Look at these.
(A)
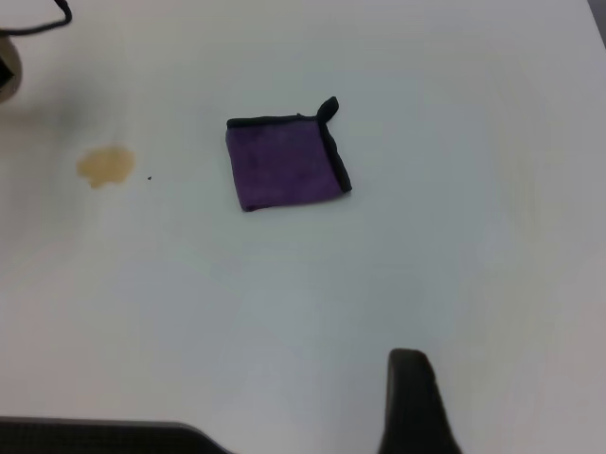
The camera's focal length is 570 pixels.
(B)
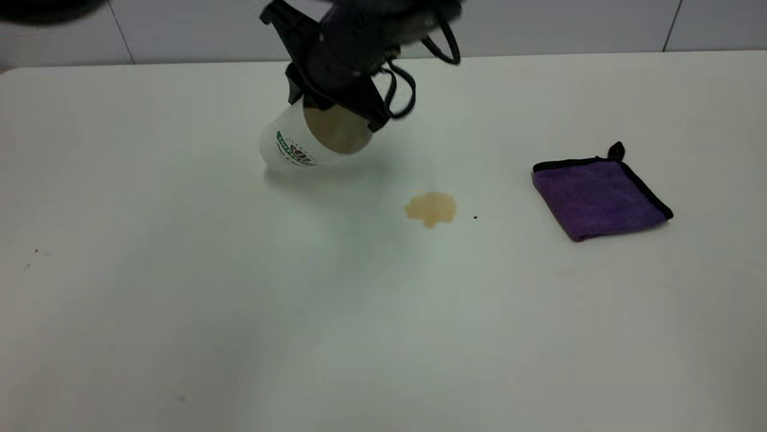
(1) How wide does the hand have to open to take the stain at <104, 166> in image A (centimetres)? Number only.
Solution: 5.8
